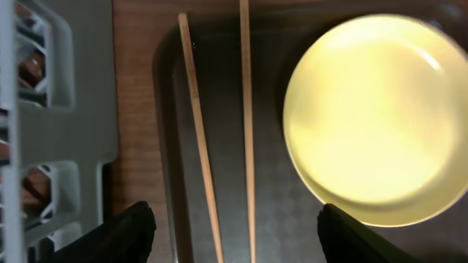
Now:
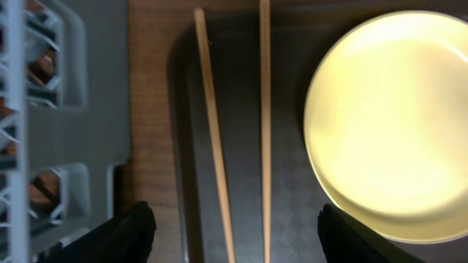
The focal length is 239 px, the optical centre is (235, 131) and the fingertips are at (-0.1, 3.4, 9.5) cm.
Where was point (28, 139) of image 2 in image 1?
[20, 137]
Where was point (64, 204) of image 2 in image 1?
[55, 201]
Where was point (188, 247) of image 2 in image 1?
[176, 240]
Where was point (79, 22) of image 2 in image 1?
[66, 26]
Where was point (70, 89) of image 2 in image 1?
[58, 90]
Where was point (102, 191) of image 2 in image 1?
[91, 187]
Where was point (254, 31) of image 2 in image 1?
[236, 33]
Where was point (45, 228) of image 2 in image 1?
[35, 225]
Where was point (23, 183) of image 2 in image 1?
[16, 180]
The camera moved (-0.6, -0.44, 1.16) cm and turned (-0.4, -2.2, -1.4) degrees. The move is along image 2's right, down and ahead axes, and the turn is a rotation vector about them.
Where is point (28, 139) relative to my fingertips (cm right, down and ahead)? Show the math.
Match in image 1: (20, 137)
Lens distortion: small
Without the rotation = (20, 137) rotated by (0.4, 2.2, 1.4) degrees = (36, 130)
Disparity in y = 130 - 139 = -9 px, too small to triangulate
Estimated depth: about 11.3 cm
Right of the camera: about -10.0 cm
Down from the camera: about 0.4 cm
Offset = (right, down, depth) - fingertips = (-10.0, 0.4, 11.3) - (-0.1, 3.4, 9.5) = (-9.9, -3.0, 1.8) cm
If I closed now, would that point be between the fingertips? no
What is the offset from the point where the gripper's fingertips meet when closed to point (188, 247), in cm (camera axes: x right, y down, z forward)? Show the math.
Match in image 1: (176, 240)
Lens distortion: small
Without the rotation = (176, 240) rotated by (0.4, 2.2, 1.4) degrees = (183, 236)
Disparity in y = 236 - 247 = -11 px
Pixels from centre = 236 - 131 = 105 px
Depth = (focal length * move down - pixels from centre * move ahead) / disparity = (239 * (-0.44) - 105 * 1.16) / (-11) = (-105.16 - 121.8) / (-11) = -226.96 / (-11) = 20.6 cm
Right of the camera: about -4.2 cm
Down from the camera: about 10.1 cm
Offset = (right, down, depth) - fingertips = (-4.2, 10.1, 20.6) - (-0.1, 3.4, 9.5) = (-4.1, 6.7, 11.1) cm
If I closed now, would that point be between the fingertips? no
